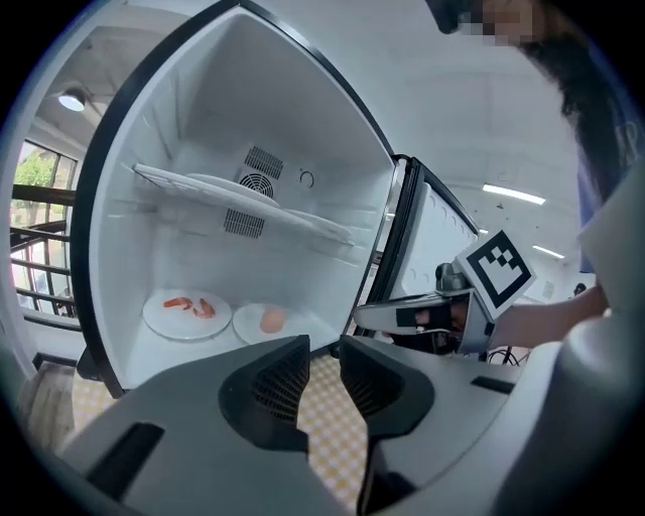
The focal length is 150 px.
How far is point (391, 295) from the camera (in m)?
0.297
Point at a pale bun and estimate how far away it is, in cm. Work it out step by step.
Position in the image: (269, 323)
Endpoints: (273, 307), (273, 333)
Apparent size = 333 - 307 = 26 px
Actual size ≈ 4.6 cm
Depth = focal length × actual size / apparent size = 150 × 4.6 / 26 = 26.5 cm
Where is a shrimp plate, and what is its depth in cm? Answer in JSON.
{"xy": [185, 311], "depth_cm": 20.1}
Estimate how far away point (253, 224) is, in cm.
32.5
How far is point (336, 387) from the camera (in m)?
0.233
